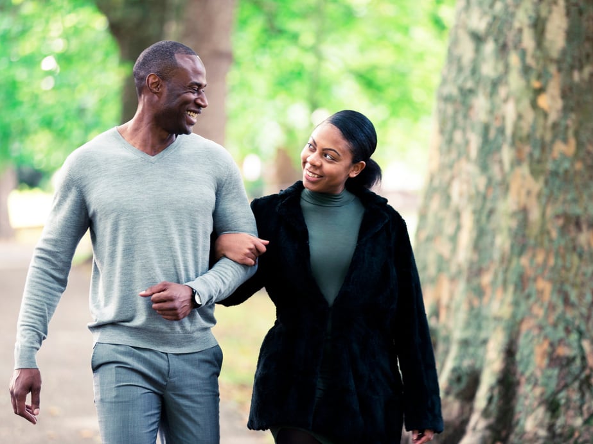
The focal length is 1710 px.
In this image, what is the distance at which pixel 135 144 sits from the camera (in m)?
6.43

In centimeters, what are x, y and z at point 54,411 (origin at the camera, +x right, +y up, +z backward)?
(-200, -157, -1411)

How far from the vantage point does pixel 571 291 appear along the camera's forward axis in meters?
9.98

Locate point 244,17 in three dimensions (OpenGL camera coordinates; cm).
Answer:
(-96, 379, -3156)

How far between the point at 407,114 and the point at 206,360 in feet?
93.7

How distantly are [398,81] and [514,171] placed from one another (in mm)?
24037

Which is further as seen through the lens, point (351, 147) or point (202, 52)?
point (202, 52)

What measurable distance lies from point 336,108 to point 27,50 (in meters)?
6.78

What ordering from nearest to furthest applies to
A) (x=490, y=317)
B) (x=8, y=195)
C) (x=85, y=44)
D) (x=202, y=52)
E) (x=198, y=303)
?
(x=198, y=303) < (x=490, y=317) < (x=202, y=52) < (x=85, y=44) < (x=8, y=195)

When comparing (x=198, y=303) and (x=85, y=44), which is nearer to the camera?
(x=198, y=303)

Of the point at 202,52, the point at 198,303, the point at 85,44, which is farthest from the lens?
the point at 85,44

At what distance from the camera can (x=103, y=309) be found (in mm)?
6305

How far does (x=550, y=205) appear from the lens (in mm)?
10228

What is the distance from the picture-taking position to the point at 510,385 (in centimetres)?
1011

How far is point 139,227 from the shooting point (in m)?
6.19

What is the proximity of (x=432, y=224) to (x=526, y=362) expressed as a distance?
181cm

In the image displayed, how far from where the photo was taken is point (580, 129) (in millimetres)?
10243

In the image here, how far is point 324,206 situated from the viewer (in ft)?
22.8

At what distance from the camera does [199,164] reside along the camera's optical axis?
6.46m

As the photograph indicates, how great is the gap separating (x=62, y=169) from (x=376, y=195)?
139cm

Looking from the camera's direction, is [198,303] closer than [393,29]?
Yes

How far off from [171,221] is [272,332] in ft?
2.76

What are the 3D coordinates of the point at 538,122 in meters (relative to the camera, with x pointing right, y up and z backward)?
(1.48, 0.61, -10.46)
